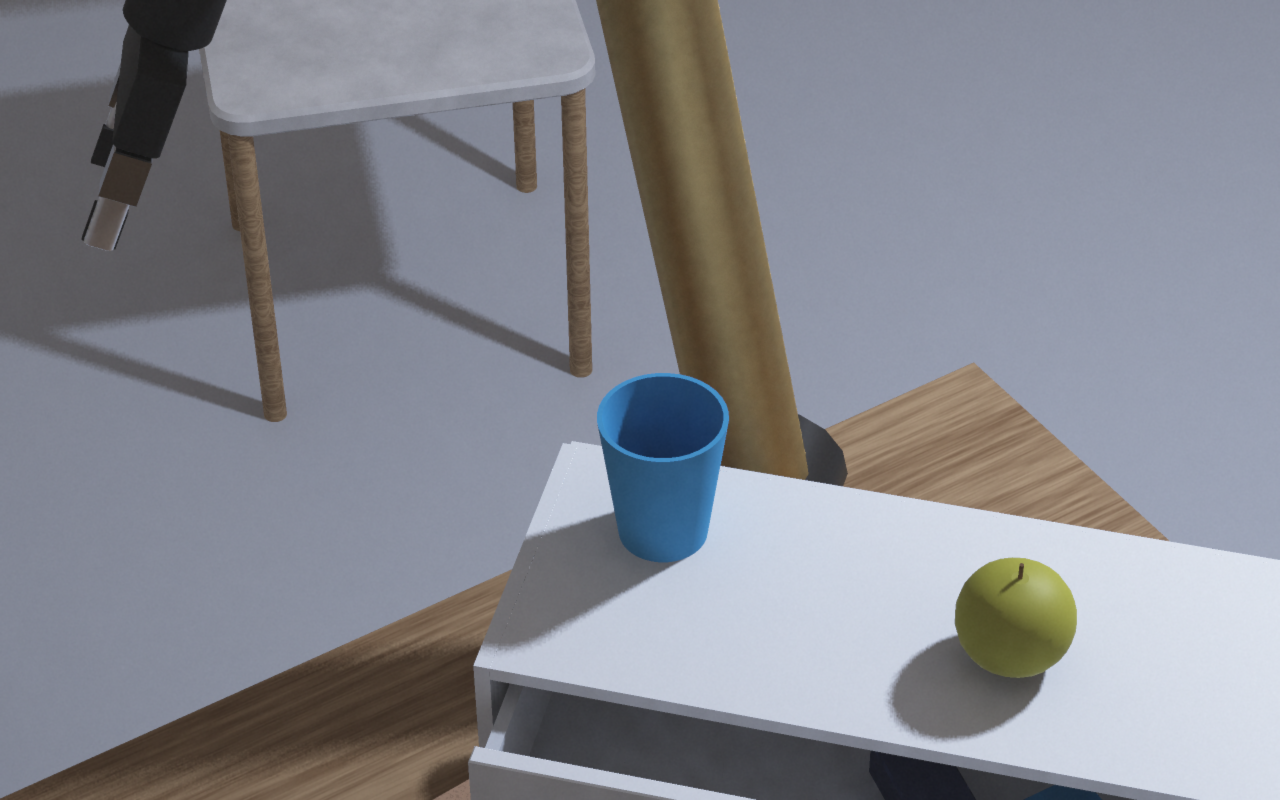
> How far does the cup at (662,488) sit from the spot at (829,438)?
About 0.57 meters.
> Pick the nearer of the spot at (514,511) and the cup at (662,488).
Looks like the cup at (662,488).
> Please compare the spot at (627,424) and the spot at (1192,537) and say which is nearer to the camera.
The spot at (627,424) sits closer.
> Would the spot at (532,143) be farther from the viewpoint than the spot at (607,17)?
Yes
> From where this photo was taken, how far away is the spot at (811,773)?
It's about 1.64 meters away.
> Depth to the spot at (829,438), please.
2.15 meters.
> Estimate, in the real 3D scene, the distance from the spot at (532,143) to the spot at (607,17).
Around 1.92 meters, point to point.
